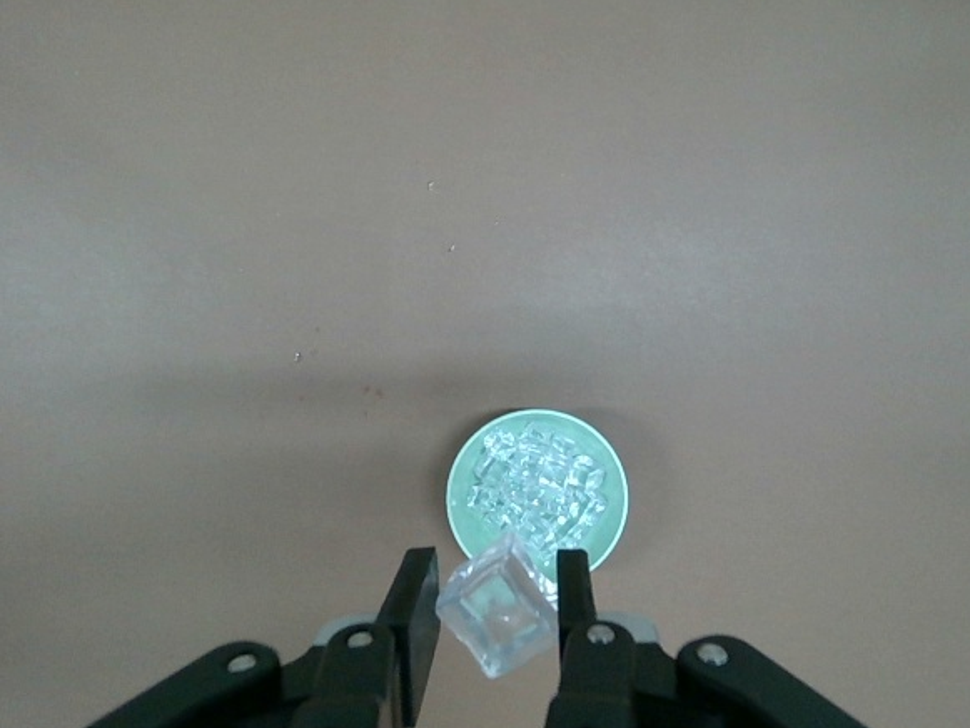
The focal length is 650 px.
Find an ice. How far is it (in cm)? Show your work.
Position in the image: (495, 603)
Opposite edges: (467, 562), (534, 654)
Size in pixels = √((534 - 467)² + (654 - 562)²) = 114 px
Actual size ≈ 2.7 cm
Depth = focal length · actual size / size in pixels = 650 · 2.7 / 114 = 15.4 cm
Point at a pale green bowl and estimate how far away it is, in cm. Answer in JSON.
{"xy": [473, 533], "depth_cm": 49.9}
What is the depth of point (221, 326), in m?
0.53
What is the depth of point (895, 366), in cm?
52.6
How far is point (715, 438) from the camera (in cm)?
52.8
